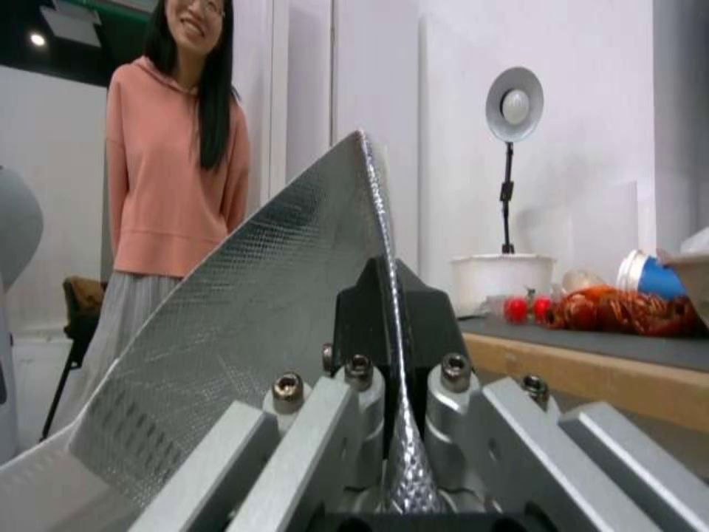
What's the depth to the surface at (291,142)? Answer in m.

The depth is 1.324 m.

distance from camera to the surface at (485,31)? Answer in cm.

125.3 cm or so.

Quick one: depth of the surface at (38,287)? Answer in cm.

Around 274.1 cm.

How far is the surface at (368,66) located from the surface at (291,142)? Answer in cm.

approx 40.3 cm

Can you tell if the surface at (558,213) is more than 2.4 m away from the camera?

no

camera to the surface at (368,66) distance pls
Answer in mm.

Depth: 1433 mm.

